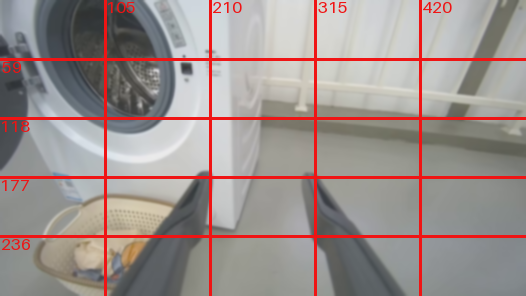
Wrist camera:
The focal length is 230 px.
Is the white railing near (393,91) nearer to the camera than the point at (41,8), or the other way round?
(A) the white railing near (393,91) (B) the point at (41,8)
B
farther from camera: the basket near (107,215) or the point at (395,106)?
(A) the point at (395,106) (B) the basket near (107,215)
A
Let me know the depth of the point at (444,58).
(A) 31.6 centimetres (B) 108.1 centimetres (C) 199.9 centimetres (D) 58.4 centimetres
B
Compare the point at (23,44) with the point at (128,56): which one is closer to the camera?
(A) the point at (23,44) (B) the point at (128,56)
A
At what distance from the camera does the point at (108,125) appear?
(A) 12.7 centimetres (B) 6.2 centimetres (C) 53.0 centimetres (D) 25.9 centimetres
C
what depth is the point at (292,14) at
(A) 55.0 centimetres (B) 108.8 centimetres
B
